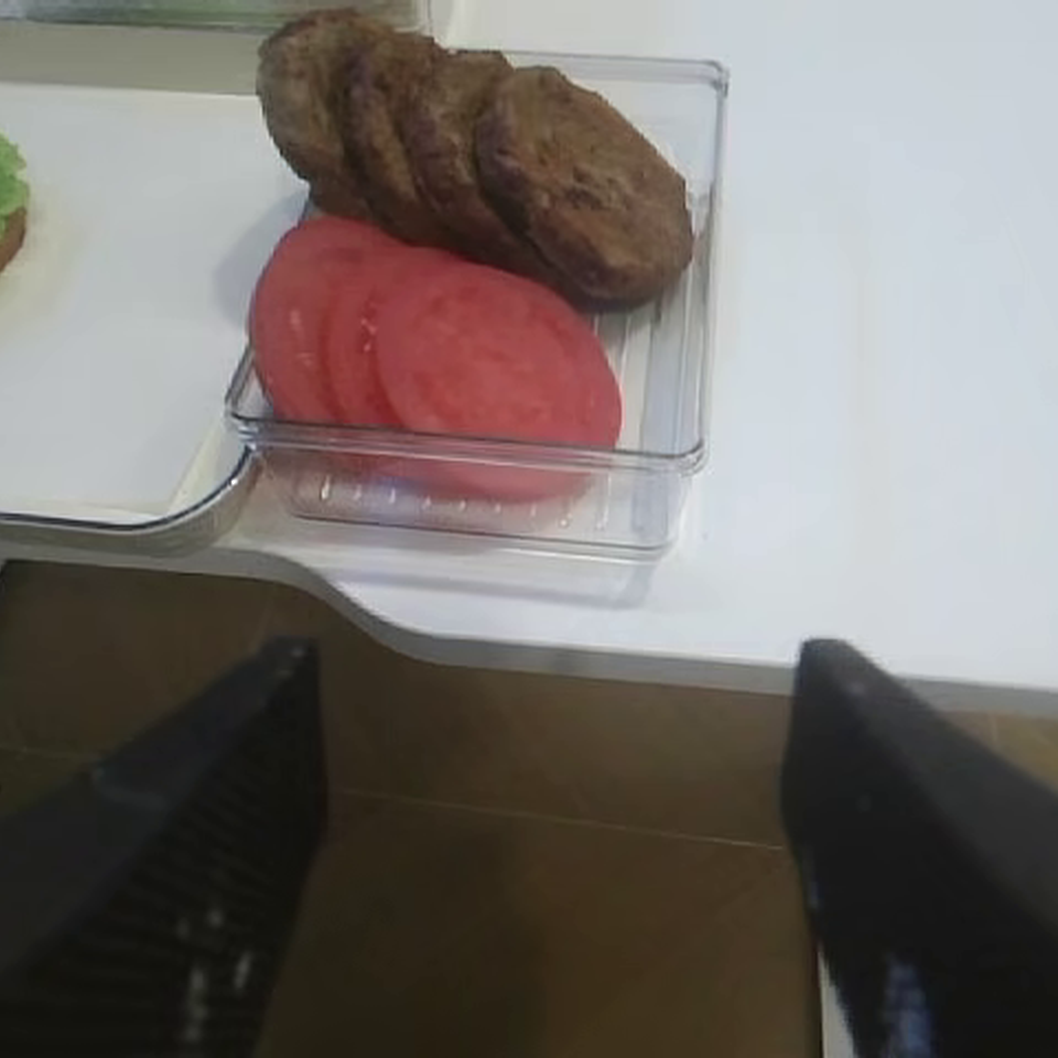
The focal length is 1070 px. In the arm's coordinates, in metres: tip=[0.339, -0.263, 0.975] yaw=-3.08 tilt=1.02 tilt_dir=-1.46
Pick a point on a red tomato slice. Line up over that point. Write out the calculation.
Red tomato slice: at (322, 247)
Spot straight below the gripper: (606, 1015)
Error right in the image ~ -0.077 m
Error up in the image ~ 0.199 m
Image right, in the arm's axes = (cos(yaw), sin(yaw)) = (cos(-3.08), sin(-3.08)) = (-0.998, -0.062)
Image up, in the arm's axes = (-sin(yaw), cos(yaw)) = (0.062, -0.998)
Move = error right * image right + error up * image up = -0.077 * (-0.998, -0.062) + 0.199 * (0.062, -0.998) = (0.089, -0.194) m
Goal = tip + move = (0.339, -0.263) + (0.089, -0.194) = (0.428, -0.457) m
Length of the move = sqrt(0.089**2 + (-0.194)**2) = 0.213 m
Lined up before moving (within 0.02 m)? 0.213 >= 0.02, so no
